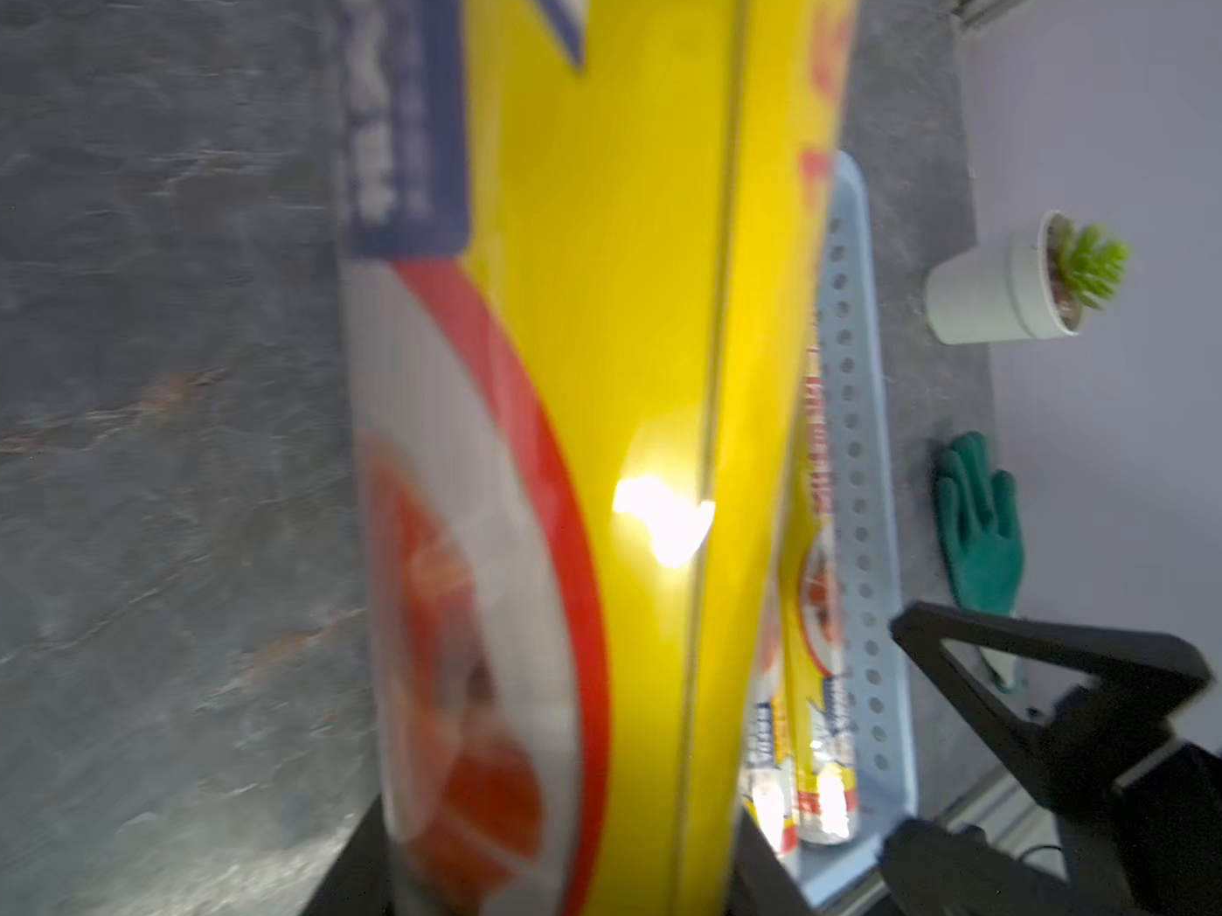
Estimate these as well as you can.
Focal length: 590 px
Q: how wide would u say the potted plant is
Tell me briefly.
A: About 8.0cm, judging by the image.
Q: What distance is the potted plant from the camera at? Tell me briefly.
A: 44.8cm.
